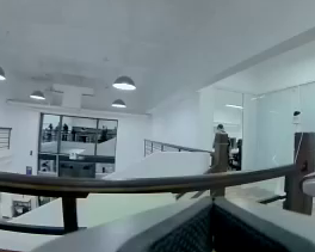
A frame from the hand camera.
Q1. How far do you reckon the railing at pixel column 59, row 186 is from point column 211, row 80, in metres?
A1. 2.685 metres

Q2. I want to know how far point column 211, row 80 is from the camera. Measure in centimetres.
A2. 284.3 centimetres

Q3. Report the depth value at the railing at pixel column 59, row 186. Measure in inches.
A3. 28.3 inches

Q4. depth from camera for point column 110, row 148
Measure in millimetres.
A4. 7712 millimetres

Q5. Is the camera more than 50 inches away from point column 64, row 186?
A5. No

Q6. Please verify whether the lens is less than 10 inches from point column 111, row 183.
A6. No

